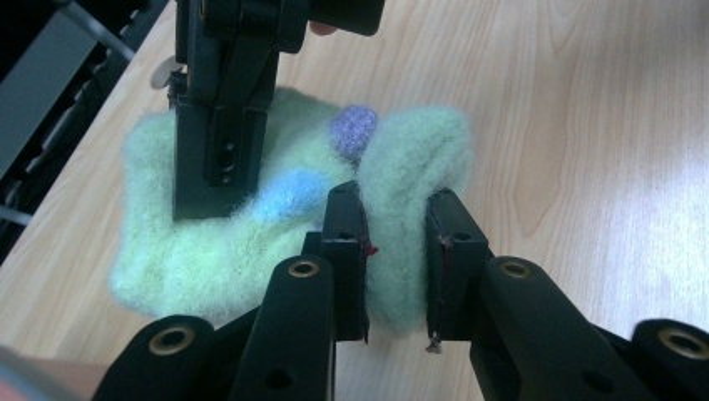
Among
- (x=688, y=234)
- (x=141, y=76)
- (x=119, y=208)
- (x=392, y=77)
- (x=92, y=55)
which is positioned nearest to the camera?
(x=688, y=234)

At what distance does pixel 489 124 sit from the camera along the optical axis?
230 millimetres

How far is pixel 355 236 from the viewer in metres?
0.07

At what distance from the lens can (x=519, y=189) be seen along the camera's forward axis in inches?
8.09

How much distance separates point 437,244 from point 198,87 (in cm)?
6.3

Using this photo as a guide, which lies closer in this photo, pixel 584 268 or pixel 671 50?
pixel 584 268

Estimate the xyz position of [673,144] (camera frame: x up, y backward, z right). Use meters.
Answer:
(0.029, -0.186, 0.164)

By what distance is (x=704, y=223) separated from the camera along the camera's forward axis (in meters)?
0.17

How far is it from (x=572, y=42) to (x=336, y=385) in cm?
25.5

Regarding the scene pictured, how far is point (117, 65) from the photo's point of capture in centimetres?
160.8

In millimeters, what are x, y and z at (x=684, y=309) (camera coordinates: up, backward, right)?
(-48, -157, 144)

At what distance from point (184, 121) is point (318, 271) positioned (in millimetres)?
50

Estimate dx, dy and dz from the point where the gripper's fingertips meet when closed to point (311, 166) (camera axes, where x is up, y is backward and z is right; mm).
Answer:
(17, 10, -22)

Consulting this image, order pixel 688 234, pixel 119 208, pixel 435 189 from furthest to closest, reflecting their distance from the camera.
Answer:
pixel 119 208 → pixel 688 234 → pixel 435 189

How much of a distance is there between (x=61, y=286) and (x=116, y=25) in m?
1.59

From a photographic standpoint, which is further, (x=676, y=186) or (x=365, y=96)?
(x=365, y=96)

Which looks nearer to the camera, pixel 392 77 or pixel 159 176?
pixel 159 176

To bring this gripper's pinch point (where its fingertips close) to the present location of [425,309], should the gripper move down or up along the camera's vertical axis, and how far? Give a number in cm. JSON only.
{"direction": "down", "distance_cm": 1.9}

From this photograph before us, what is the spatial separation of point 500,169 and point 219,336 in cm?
19.3

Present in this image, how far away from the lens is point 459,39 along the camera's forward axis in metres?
0.27

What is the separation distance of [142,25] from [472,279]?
2167 mm

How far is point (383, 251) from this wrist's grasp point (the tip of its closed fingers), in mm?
25

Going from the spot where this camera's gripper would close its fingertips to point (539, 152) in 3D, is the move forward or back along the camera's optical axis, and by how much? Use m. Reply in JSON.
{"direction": "forward", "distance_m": 0.096}

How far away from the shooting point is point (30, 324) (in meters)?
0.32

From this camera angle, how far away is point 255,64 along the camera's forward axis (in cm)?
7.3

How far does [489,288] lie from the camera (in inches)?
2.65

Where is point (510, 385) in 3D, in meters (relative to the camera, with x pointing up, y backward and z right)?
(-0.031, -0.061, 0.026)
